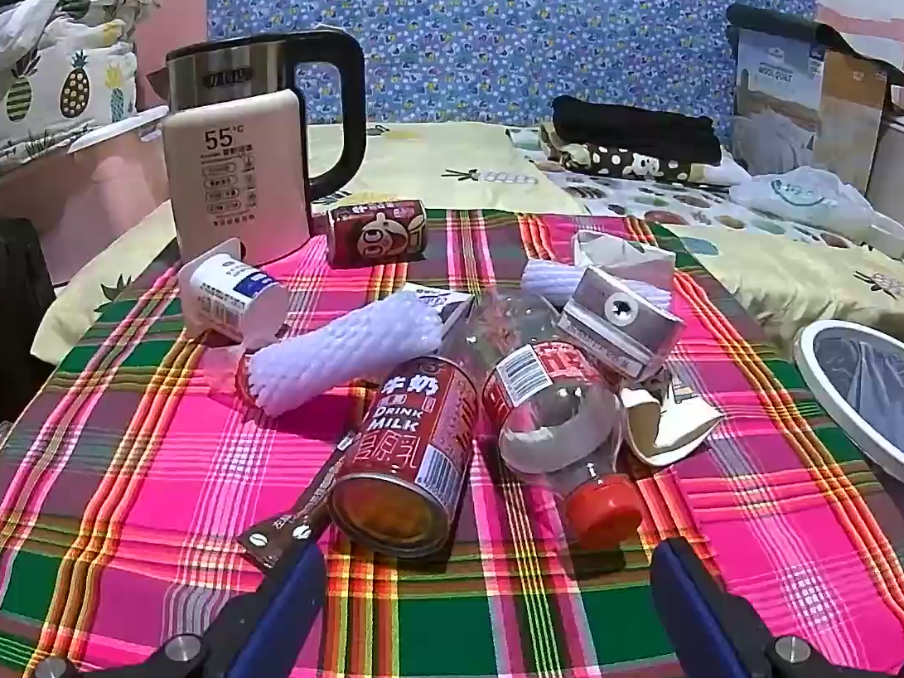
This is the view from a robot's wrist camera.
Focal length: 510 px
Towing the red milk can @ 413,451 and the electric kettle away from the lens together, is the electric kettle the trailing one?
no

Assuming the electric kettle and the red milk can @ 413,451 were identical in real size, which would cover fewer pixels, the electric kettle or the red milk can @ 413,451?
the electric kettle

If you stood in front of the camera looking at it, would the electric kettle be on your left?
no

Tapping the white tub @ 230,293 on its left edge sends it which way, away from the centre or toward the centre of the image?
toward the centre

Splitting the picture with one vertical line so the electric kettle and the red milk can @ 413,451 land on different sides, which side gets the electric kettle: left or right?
left

